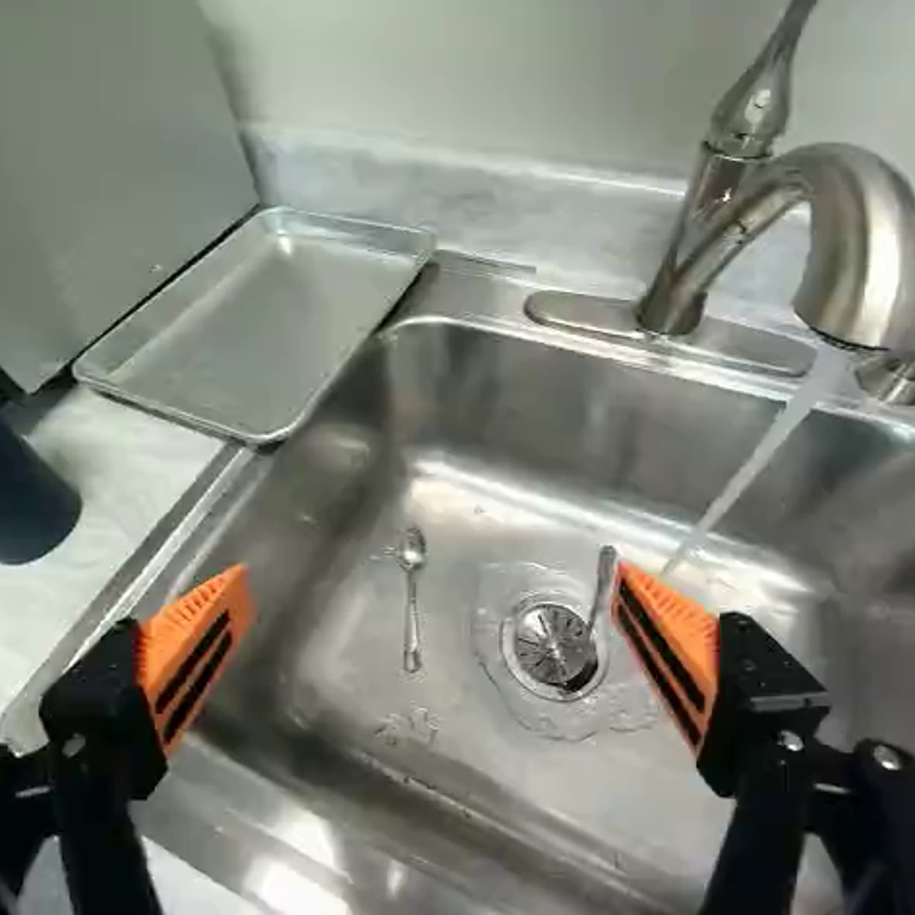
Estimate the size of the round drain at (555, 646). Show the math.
Real span ≈ 10.1 cm
Edges: (519, 682), (584, 618)
Span in pixels = √((584 - 519)² + (682 - 618)²) = 91 px
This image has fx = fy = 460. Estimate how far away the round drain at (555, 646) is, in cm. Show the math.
Depth = focal length × real span / span in pixels = 460 × 10.1 / 91 = 51.1 cm
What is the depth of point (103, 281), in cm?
41.9
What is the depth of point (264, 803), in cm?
25.2
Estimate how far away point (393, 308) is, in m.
0.487
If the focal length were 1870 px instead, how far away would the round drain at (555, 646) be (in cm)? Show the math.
Depth = focal length × real span / span in pixels = 1870 × 10.1 / 91 = 207.5 cm
